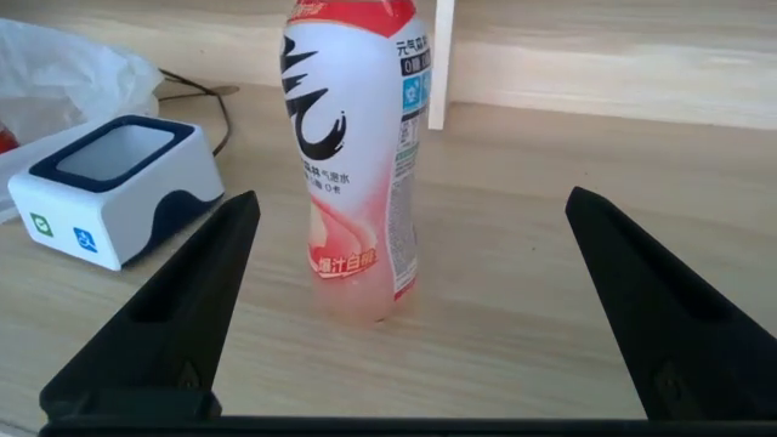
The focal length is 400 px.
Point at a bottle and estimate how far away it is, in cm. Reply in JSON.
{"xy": [358, 158], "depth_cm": 16.7}
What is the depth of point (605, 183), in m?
0.355
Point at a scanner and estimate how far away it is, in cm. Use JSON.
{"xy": [112, 188], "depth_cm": 25.7}
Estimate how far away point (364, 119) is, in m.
0.155
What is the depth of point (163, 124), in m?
0.321
